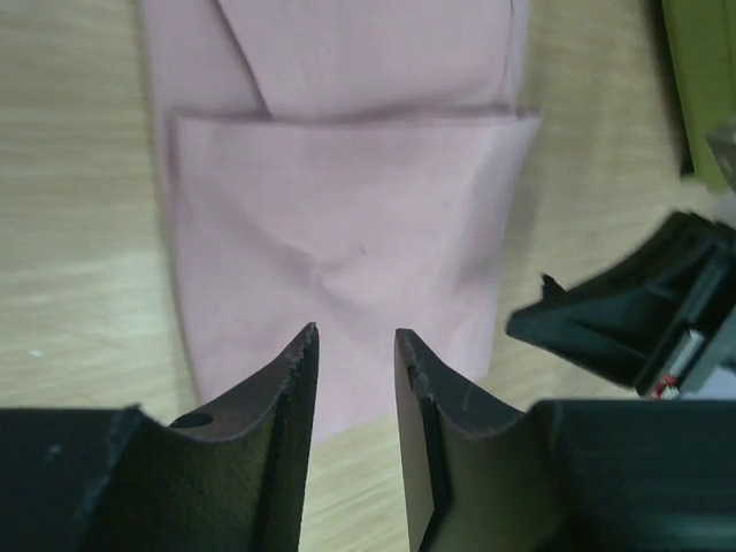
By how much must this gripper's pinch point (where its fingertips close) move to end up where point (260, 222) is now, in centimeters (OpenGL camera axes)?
(-5.8, 5.0, -10.5)

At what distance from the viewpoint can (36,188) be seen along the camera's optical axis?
0.20 meters

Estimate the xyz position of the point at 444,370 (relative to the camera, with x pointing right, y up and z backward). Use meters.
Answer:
(0.017, -0.021, -0.103)

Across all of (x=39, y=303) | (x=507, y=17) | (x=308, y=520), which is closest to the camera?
(x=39, y=303)

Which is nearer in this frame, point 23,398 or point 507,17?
point 23,398

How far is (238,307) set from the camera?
0.26 m

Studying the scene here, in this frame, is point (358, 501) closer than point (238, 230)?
No

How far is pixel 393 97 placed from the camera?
0.24 metres

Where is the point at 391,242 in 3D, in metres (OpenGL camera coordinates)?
(0.015, 0.024, -0.298)

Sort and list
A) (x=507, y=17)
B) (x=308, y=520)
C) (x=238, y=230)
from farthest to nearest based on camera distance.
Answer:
1. (x=308, y=520)
2. (x=507, y=17)
3. (x=238, y=230)

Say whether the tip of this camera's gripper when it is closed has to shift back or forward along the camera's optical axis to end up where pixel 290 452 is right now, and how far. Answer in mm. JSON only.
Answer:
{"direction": "back", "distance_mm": 70}

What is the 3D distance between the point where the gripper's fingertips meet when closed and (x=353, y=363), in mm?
183

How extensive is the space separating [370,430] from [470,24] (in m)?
0.29

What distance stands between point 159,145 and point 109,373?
0.397 ft

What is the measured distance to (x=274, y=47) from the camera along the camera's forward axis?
0.722 ft

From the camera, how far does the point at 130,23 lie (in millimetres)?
195

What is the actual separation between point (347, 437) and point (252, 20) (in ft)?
0.93

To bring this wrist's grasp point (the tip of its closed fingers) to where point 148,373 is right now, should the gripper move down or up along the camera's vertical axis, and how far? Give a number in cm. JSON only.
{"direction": "down", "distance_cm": 3.4}

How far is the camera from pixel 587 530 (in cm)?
3.2

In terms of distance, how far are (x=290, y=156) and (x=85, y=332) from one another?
13.7cm

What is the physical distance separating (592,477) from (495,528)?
24mm

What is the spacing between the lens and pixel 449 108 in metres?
0.27

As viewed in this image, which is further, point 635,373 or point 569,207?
point 569,207

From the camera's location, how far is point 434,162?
270 mm

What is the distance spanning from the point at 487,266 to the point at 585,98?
16.5 centimetres

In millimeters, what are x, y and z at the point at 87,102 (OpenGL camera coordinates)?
(-123, 77, -195)

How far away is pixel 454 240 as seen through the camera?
32.8cm
